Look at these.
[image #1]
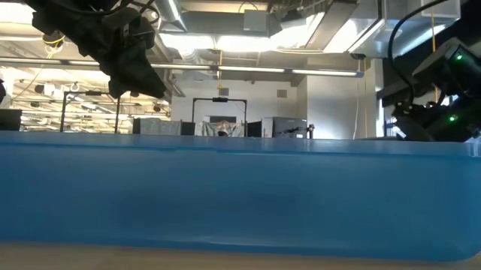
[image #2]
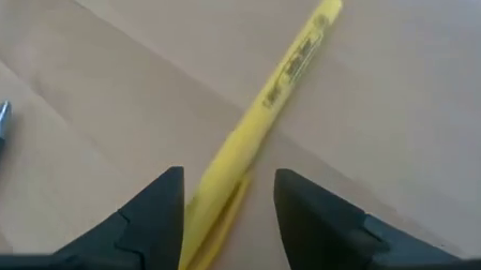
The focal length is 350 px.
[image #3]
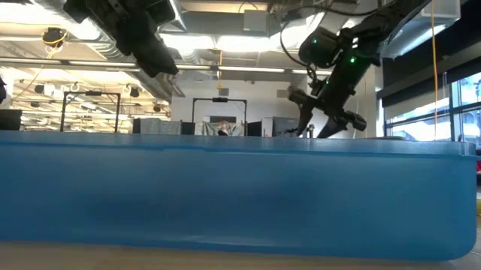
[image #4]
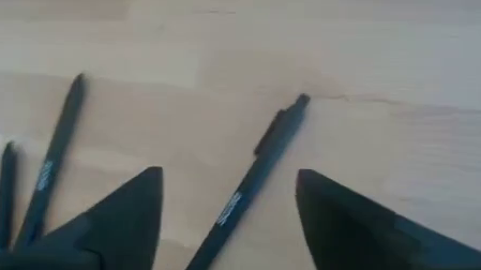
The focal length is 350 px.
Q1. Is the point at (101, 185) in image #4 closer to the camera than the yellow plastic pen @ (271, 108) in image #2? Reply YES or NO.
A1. NO

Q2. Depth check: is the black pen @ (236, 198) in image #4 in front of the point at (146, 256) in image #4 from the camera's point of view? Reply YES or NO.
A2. NO

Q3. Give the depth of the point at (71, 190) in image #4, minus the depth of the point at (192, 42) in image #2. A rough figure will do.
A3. 0.07 m

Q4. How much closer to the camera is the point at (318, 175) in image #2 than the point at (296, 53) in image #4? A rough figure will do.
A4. 0.09 m

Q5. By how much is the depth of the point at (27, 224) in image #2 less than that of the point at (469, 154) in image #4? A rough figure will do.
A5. 0.06 m

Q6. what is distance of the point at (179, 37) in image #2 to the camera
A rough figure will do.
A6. Approximately 0.16 m

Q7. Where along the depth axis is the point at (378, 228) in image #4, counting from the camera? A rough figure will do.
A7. Approximately 0.07 m

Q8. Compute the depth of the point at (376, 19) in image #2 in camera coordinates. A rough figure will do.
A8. Approximately 0.15 m

